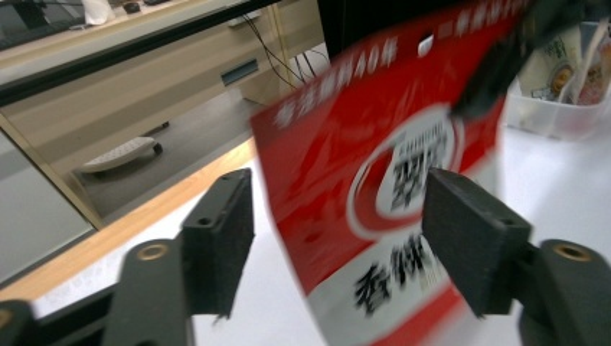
<question>From the camera, how far is the point at column 9, row 133 (mm)? Roughly is fine. Answer in JSON.</question>
<answer>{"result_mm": 1027}</answer>
<question>Tell me the distance from the viewpoint to the packet at pixel column 389, row 179. Measure in mm. Roughly is fine. Answer in JSON.</question>
<answer>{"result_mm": 155}</answer>
<question>distance from camera to the point at column 45, row 124 (mm)? Roughly is fine. Answer in JSON.</question>
<answer>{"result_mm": 1095}</answer>
<question>More than 860 millimeters between the camera and the point at column 30, row 188? Answer in JSON.</question>
<answer>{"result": true}</answer>
<question>I'd like to know which is nearer the camera: the point at column 182, row 139 or the point at column 470, row 284. Answer in JSON.</question>
<answer>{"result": "point at column 470, row 284"}</answer>
<question>What depth would a depth sensor at the camera report for the point at column 258, row 302 (mm)? Roughly is fine. Answer in JSON.</question>
<answer>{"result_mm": 284}</answer>
<question>Let me know the depth of the point at column 247, row 29. Measure in mm. Roughly is fine. Answer in JSON.</question>
<answer>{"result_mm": 1504}</answer>
